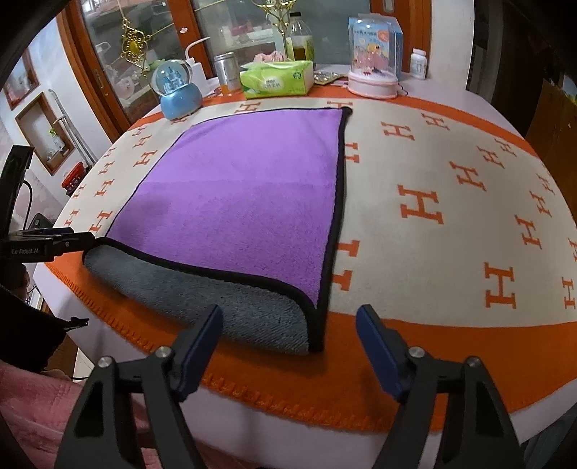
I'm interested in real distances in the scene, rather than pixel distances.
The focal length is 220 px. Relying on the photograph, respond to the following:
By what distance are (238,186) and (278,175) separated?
45 mm

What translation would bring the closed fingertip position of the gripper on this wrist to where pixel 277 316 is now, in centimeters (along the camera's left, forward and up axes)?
(0.9, 1.1, -0.9)

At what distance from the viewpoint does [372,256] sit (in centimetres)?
17.0

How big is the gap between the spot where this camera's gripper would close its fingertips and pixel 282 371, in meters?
0.048

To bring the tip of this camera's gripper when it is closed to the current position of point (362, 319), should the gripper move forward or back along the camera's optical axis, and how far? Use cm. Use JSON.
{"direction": "back", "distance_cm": 2.5}

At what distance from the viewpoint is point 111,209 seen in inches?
10.48

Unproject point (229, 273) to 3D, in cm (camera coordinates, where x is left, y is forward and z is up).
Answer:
(4.6, 16.4, -2.0)

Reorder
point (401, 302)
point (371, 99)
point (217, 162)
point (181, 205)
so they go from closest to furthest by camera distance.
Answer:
point (401, 302), point (181, 205), point (217, 162), point (371, 99)

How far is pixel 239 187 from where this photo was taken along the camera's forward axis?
0.227 meters

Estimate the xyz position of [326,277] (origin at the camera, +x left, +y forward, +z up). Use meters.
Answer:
(-0.028, 0.162, -0.022)

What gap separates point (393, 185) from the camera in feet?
0.680

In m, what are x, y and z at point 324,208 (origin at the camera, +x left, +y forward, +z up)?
(-0.032, 0.197, 0.036)

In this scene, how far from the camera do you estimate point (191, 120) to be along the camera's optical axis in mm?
381

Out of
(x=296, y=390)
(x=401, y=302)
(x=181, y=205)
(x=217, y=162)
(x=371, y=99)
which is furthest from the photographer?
(x=371, y=99)

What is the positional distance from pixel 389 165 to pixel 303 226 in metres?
0.135

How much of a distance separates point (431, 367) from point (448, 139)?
1.141 feet

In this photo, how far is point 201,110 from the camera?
1.331ft

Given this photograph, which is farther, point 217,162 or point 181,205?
point 217,162

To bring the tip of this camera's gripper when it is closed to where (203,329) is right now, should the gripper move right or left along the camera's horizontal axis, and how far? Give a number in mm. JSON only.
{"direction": "left", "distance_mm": 39}

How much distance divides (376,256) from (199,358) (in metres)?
0.147

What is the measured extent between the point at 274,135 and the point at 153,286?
238 mm

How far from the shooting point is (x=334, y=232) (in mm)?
181

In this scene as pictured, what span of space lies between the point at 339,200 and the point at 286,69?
31.9 centimetres

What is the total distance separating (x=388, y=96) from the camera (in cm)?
32.5

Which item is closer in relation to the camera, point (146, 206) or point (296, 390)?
point (296, 390)

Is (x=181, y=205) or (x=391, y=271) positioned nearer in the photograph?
(x=391, y=271)

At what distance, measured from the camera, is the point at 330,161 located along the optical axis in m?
0.230
